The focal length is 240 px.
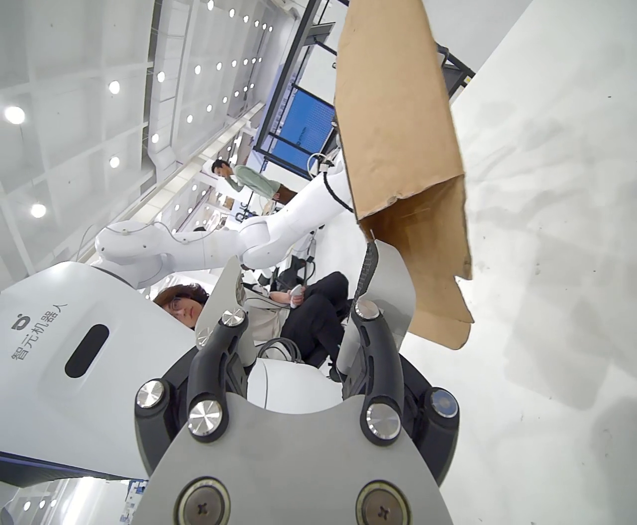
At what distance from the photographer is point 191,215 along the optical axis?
525.1 cm

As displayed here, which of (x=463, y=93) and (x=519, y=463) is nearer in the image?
(x=519, y=463)

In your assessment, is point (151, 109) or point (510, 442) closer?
point (510, 442)

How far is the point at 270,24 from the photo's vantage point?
4.932 m

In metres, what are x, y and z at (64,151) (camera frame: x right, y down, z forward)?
(-3.020, -1.295, 2.797)

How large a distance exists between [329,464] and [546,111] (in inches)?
17.19

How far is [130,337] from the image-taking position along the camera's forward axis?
0.326 meters

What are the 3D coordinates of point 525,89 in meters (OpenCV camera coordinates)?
(0.318, -0.241, 0.310)

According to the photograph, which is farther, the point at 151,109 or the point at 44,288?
the point at 151,109

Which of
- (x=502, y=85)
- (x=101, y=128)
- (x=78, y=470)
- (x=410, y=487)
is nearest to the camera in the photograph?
(x=410, y=487)

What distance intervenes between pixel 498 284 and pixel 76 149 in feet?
14.425

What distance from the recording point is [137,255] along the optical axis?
1.482 feet

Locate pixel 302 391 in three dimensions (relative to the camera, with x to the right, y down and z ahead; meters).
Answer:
(-0.010, 0.248, 0.428)

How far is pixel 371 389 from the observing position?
0.218 feet

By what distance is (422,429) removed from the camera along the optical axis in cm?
6.5

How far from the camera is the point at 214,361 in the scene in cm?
7.3

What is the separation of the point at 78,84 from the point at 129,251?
3.742 metres

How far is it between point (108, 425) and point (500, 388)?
0.437m

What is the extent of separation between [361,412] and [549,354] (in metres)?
0.249

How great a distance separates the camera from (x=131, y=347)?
1.052 ft

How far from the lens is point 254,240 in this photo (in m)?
0.552

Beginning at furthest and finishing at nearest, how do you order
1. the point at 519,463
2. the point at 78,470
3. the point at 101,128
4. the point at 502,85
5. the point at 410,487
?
the point at 101,128 > the point at 502,85 > the point at 78,470 > the point at 519,463 > the point at 410,487

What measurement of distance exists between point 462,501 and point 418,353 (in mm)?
162
